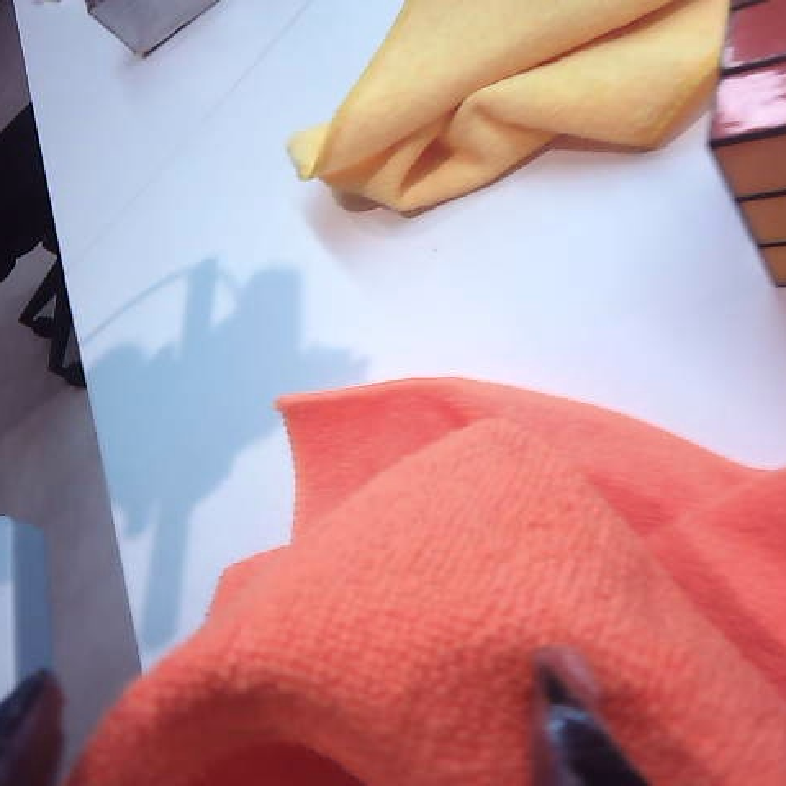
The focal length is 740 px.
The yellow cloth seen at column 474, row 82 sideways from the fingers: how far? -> right 4.1cm
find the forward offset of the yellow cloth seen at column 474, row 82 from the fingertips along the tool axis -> 21.7cm
